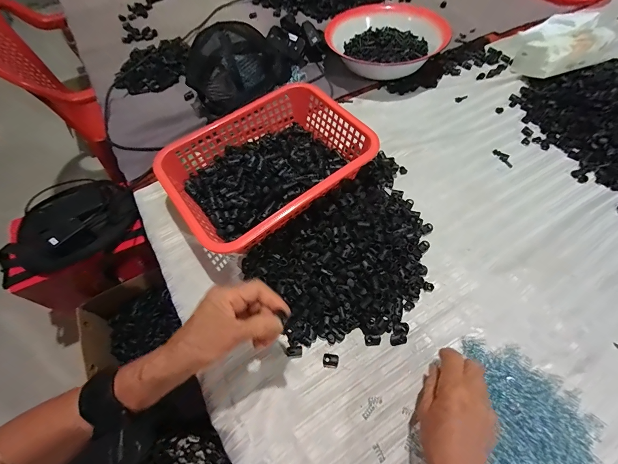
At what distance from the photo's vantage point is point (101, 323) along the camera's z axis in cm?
81.0

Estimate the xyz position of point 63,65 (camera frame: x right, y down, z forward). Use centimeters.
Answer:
(-92.2, -62.2, 114.0)

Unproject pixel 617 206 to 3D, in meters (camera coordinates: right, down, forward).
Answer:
(0.498, -0.041, 0.491)

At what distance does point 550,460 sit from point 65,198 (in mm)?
986

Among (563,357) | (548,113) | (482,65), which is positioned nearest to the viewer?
(563,357)

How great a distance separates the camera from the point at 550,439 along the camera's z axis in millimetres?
335

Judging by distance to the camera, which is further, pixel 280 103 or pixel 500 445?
pixel 280 103

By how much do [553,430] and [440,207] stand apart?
12.41 inches

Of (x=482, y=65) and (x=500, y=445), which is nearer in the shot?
(x=500, y=445)

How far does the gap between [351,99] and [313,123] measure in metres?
0.13

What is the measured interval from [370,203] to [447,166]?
18.9cm

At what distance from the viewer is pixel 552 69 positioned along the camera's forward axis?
604 millimetres

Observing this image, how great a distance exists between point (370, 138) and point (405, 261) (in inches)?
7.45

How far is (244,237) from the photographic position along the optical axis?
1.279 feet

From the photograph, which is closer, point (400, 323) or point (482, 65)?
point (400, 323)

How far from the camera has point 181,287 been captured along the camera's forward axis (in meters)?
0.43

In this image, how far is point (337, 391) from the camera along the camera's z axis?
0.37m

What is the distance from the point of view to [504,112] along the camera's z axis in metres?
0.61

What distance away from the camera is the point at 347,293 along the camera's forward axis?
1.330 ft

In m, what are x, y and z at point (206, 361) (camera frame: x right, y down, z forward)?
(-0.094, 0.119, 0.280)

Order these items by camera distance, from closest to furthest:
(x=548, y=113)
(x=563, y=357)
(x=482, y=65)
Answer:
1. (x=563, y=357)
2. (x=548, y=113)
3. (x=482, y=65)

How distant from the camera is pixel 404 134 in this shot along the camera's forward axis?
1.909ft

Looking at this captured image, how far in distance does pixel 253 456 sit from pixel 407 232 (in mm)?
346
